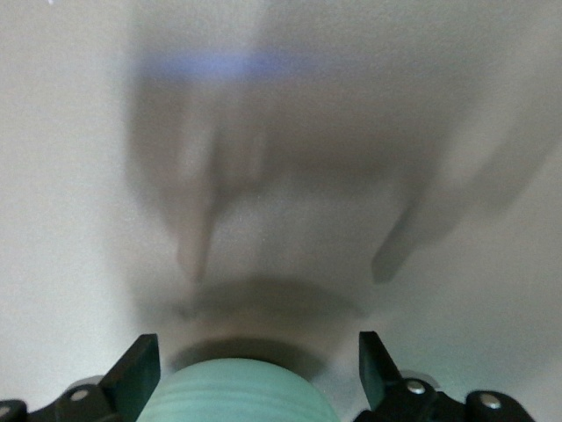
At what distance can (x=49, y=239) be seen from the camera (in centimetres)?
15.8

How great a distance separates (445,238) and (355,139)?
0.217ft

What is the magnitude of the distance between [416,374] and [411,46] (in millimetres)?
188

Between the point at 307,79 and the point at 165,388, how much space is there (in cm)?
15.5

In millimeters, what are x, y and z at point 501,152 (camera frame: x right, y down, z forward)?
(84, -23, 129)

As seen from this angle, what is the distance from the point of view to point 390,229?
0.493 feet

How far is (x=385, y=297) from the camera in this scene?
174 mm

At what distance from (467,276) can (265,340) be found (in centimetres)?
11.3

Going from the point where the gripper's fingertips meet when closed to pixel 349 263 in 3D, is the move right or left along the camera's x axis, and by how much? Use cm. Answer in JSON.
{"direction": "right", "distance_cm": 4.2}

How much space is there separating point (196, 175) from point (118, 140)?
3.2 centimetres

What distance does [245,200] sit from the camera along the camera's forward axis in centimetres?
14.4

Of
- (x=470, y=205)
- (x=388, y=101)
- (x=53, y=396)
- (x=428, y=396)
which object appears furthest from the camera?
(x=53, y=396)

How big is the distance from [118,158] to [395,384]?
5.10 inches

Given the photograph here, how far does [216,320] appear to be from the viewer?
18.7cm

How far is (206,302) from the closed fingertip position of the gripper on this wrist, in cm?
3.5

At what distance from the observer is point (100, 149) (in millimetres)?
133

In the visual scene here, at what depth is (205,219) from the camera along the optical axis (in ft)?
0.491

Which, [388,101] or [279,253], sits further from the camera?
[279,253]

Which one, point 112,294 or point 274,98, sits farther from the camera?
point 112,294

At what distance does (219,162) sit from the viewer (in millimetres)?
134

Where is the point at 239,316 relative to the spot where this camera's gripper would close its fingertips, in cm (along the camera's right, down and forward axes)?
(-1.3, -0.4, 2.0)

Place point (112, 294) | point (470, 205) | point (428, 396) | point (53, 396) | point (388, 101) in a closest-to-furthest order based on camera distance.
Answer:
point (428, 396) → point (388, 101) → point (470, 205) → point (112, 294) → point (53, 396)

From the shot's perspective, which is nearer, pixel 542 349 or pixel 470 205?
pixel 470 205

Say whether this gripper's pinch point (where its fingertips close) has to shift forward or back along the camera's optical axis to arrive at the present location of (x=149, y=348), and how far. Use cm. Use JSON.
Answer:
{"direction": "back", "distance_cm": 2.5}

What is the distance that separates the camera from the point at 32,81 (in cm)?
11.9

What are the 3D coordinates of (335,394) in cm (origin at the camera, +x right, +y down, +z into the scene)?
(3.5, 12.2, 22.6)

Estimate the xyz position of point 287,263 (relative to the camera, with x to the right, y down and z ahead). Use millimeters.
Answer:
(2, 24, 163)
